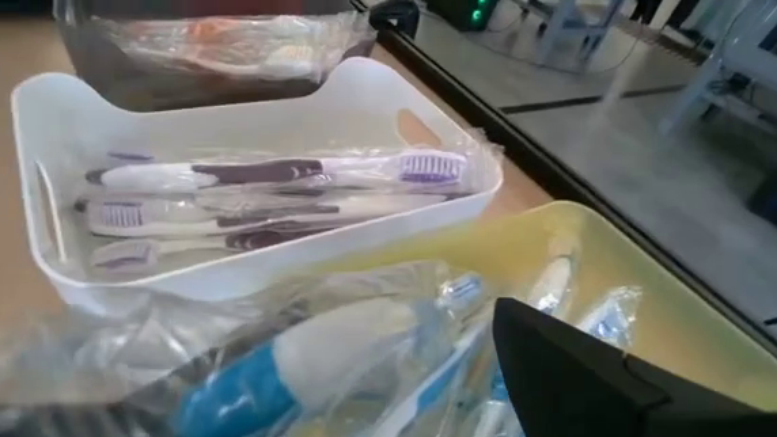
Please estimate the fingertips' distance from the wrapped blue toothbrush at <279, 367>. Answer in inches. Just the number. 1.6
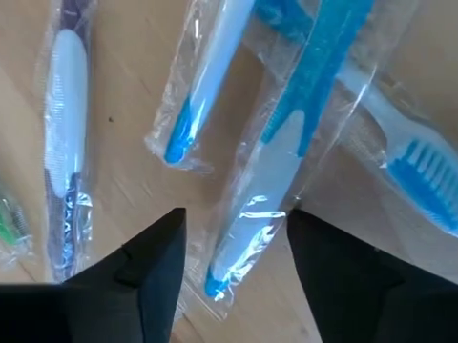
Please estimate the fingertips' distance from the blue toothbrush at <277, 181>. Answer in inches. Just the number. 0.9
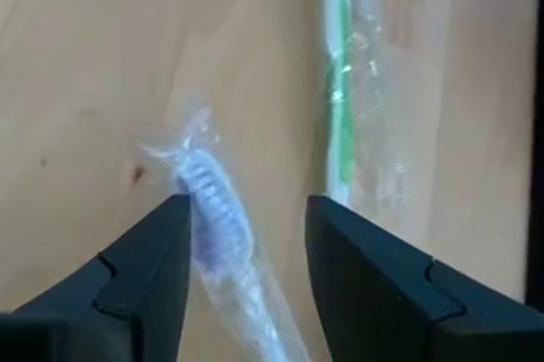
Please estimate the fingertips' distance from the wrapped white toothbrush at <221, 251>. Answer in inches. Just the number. 1.1
